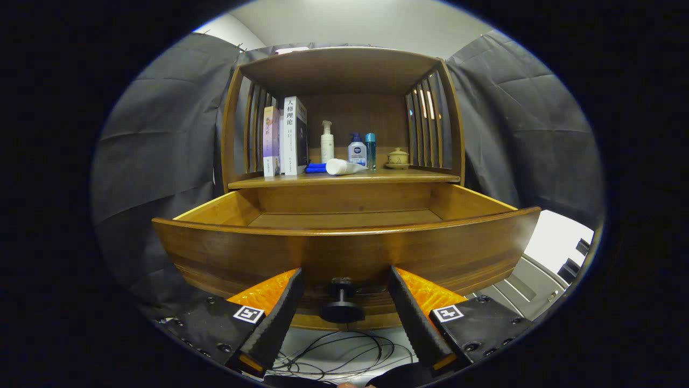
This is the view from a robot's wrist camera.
the white tube at (343, 167) or the white pump bottle at (327, 143) farther away: the white pump bottle
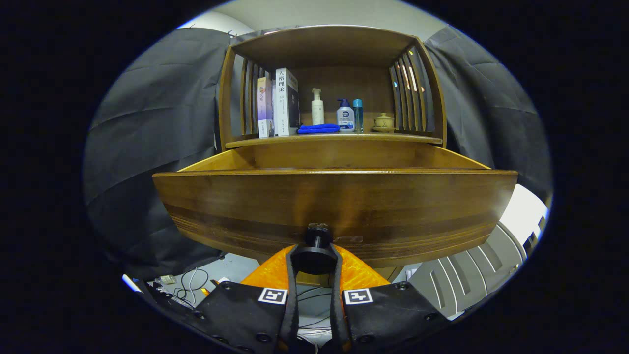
pixel (192, 181) or the small lidded cup at (384, 122) farther away: the small lidded cup at (384, 122)
